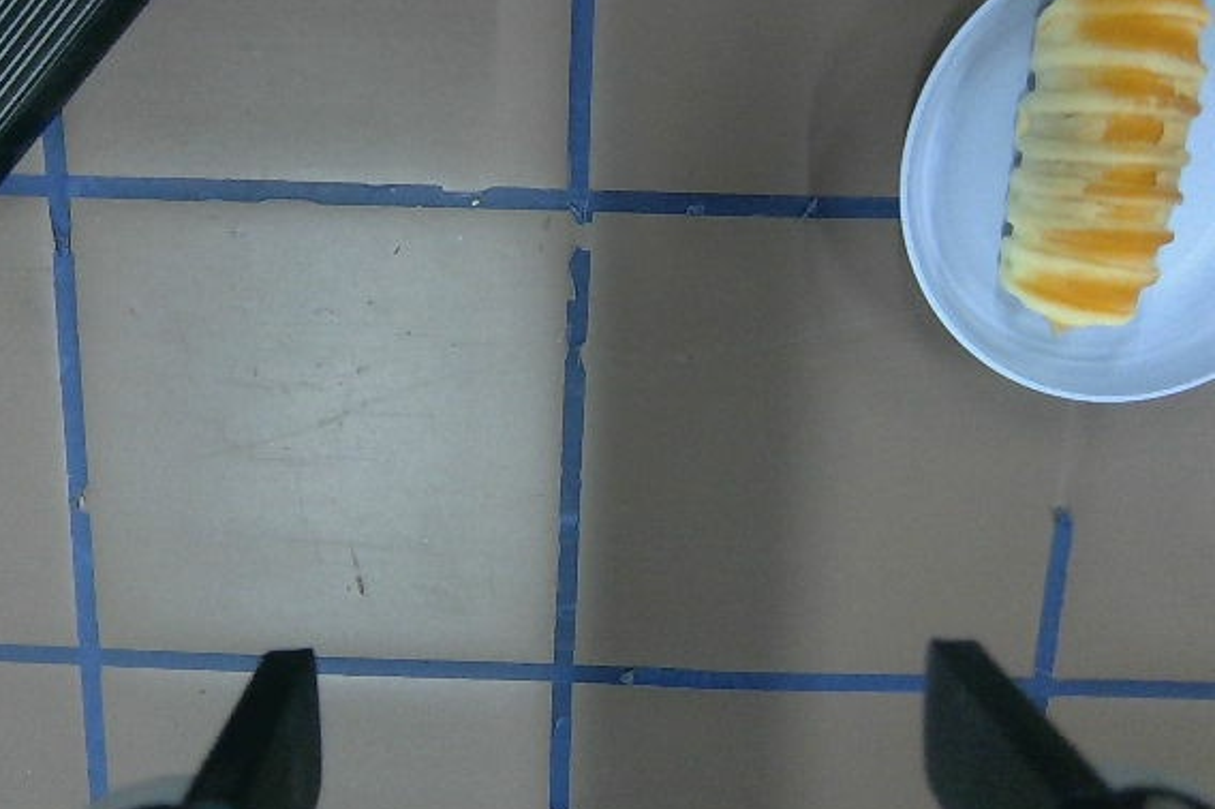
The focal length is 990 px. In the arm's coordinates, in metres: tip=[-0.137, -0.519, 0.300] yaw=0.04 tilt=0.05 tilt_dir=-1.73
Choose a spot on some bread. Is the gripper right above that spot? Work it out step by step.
Bread: pixel (1109, 110)
Going straight down, the gripper lands at: (573, 329)
Offset right in the image ≈ 0.212 m
Offset up in the image ≈ 0.094 m
Image right, in the arm's axes = (cos(yaw), sin(yaw)) = (cos(0.04), sin(0.04)) = (0.999, 0.040)
Image up, in the arm's axes = (-sin(yaw), cos(yaw)) = (-0.040, 0.999)
Move = offset right × image right + offset up × image up = 0.212 × (0.999, 0.040) + 0.094 × (-0.040, 0.999) = (0.208, 0.102) m
New position = tip + move = (-0.137, -0.519) + (0.208, 0.102) = (0.071, -0.417) m
Length of the move = √(0.208² + 0.102²) = 0.232 m
Lined up (within 0.02 m)? 0.232 ≥ 0.02, so no
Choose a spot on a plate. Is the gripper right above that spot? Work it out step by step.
Plate: pixel (961, 138)
Going straight down, the gripper lands at: (573, 329)
Offset right in the image ≈ 0.171 m
Offset up in the image ≈ 0.084 m
Image right, in the arm's axes = (cos(yaw), sin(yaw)) = (cos(0.04), sin(0.04)) = (0.999, 0.040)
Image up, in the arm's axes = (-sin(yaw), cos(yaw)) = (-0.040, 0.999)
Move = offset right × image right + offset up × image up = 0.171 × (0.999, 0.040) + 0.084 × (-0.040, 0.999) = (0.167, 0.091) m
New position = tip + move = (-0.137, -0.519) + (0.167, 0.091) = (0.030, -0.428) m
Length of the move = √(0.167² + 0.091²) = 0.190 m
Lined up (within 0.02 m)? 0.190 ≥ 0.02, so no
